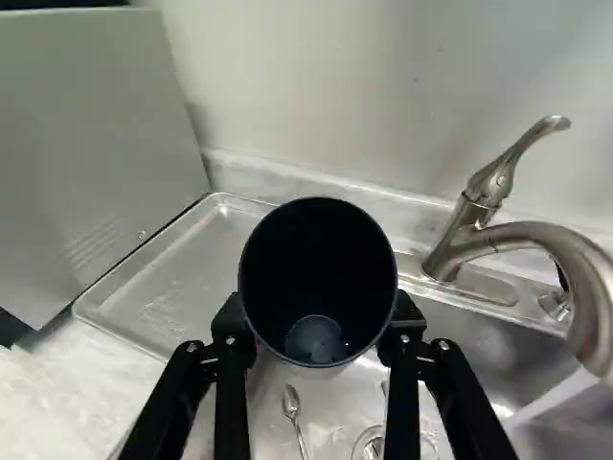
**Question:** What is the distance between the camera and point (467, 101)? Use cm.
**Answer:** 32.0 centimeters.

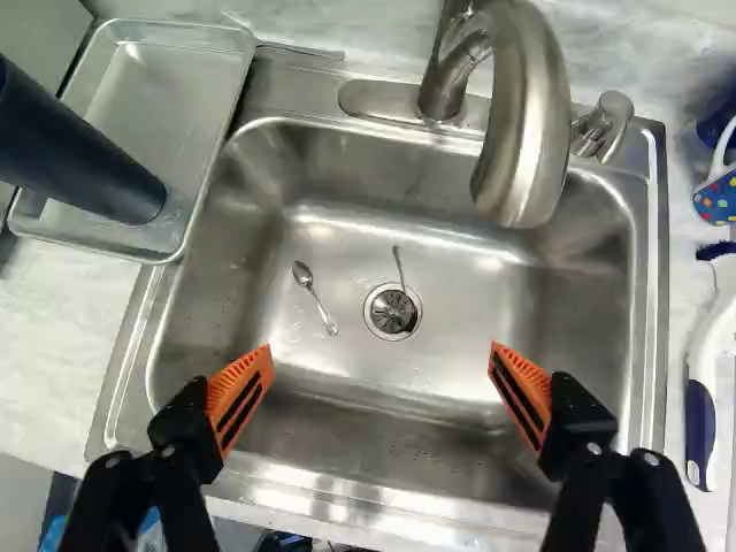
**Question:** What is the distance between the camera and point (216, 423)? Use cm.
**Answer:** 12.1 centimeters.

